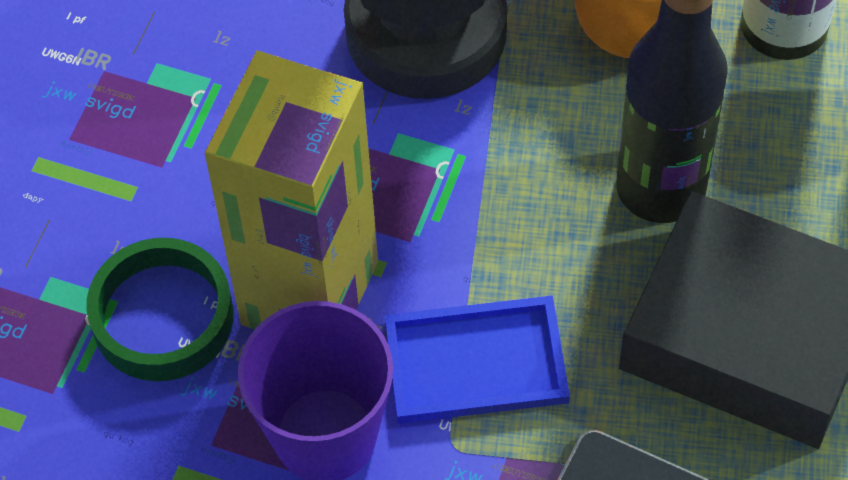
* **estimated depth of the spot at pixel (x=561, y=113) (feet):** 5
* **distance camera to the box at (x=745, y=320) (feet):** 4
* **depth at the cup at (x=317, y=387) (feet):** 4
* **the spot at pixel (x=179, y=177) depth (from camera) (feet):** 5
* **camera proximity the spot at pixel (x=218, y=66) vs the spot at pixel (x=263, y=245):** spot at pixel (x=263, y=245)
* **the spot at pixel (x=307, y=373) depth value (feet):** 4
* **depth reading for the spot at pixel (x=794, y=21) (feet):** 5
